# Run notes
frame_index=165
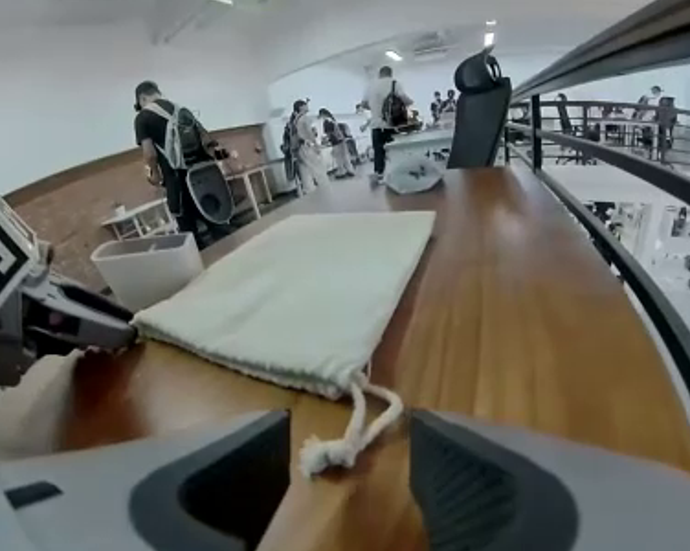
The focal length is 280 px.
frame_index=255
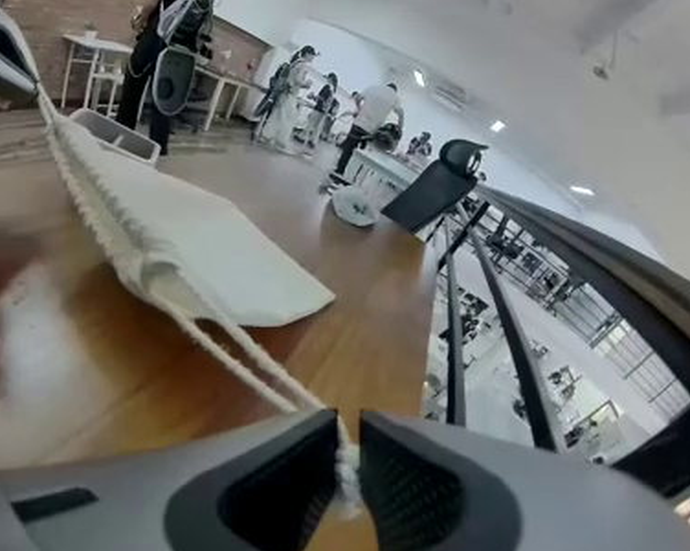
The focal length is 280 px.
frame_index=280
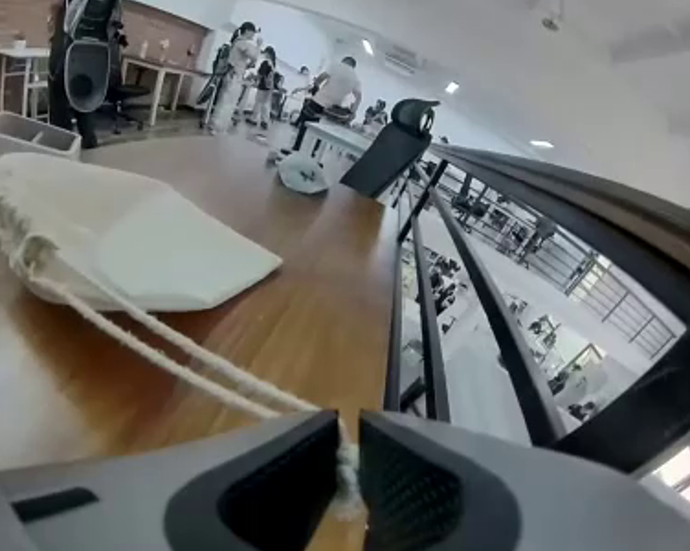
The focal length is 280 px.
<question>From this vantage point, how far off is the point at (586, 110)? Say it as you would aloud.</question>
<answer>Two hundred seventy-six centimetres</answer>
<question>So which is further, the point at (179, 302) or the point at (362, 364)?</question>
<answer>The point at (362, 364)</answer>
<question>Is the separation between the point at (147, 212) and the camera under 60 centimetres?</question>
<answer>Yes</answer>
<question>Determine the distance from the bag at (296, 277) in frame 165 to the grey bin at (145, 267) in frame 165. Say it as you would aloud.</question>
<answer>Twenty centimetres</answer>
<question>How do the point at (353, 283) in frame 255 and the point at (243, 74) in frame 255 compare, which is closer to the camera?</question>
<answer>The point at (353, 283) in frame 255</answer>
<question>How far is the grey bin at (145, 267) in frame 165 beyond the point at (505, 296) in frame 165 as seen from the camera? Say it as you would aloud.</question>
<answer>Ten centimetres</answer>
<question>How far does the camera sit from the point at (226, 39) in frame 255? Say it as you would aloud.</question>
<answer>Two hundred eighty-one centimetres</answer>
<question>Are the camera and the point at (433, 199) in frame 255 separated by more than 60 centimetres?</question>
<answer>Yes</answer>
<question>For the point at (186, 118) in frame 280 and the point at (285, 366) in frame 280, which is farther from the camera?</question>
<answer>The point at (186, 118) in frame 280</answer>
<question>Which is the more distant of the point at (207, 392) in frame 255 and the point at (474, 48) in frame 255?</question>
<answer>The point at (474, 48) in frame 255</answer>
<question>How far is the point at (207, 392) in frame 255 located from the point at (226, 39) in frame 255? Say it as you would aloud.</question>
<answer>Four hundred thirty-nine centimetres</answer>
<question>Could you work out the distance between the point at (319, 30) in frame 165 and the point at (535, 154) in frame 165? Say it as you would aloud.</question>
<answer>Three hundred ninety-one centimetres</answer>
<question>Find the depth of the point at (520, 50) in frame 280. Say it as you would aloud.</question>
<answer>Two hundred sixty-two centimetres</answer>
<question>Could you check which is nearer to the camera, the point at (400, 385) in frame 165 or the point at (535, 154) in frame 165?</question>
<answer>The point at (400, 385) in frame 165</answer>
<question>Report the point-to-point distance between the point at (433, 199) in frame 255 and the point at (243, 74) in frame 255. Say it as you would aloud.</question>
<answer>Four hundred one centimetres</answer>
